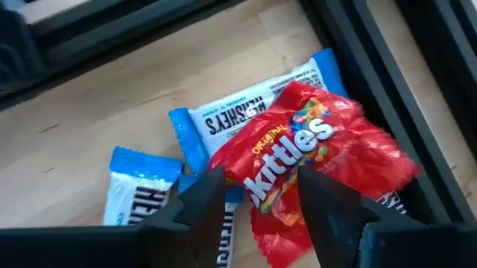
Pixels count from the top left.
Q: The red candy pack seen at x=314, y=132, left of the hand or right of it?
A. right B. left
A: A.
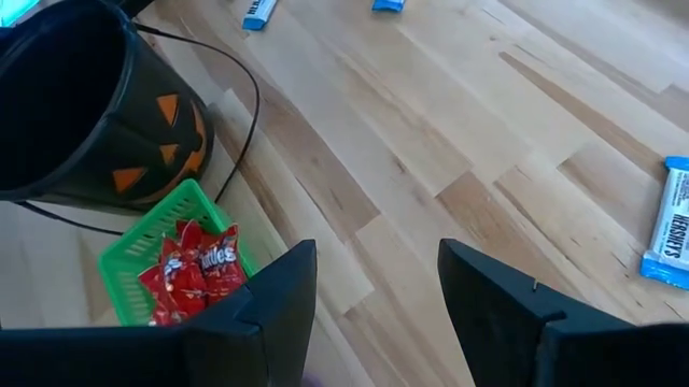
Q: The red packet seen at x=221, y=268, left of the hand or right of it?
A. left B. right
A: A.
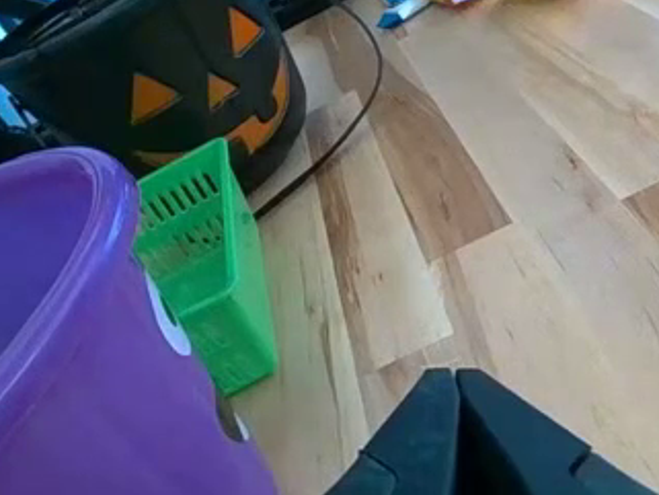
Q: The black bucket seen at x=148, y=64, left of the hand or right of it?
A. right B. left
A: B.
